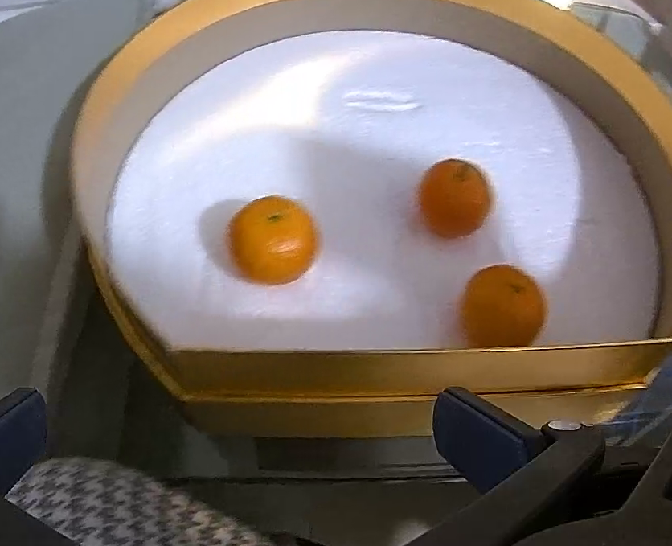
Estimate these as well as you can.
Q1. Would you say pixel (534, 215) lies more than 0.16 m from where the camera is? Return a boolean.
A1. true

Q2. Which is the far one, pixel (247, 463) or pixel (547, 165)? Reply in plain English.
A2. Of pixel (247, 463) and pixel (547, 165), the one sitting further away is pixel (547, 165).

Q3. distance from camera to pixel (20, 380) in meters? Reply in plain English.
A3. Seen from the camera, pixel (20, 380) lies at a depth of 0.283 m.

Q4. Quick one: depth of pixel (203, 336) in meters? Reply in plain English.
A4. Pixel (203, 336) sits 0.291 m from the camera.

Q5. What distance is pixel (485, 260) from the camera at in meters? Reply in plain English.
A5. Relative to the camera, pixel (485, 260) sits at a depth of 0.325 m.

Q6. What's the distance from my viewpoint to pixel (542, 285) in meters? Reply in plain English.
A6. The z-distance from the camera to pixel (542, 285) is 0.318 m.

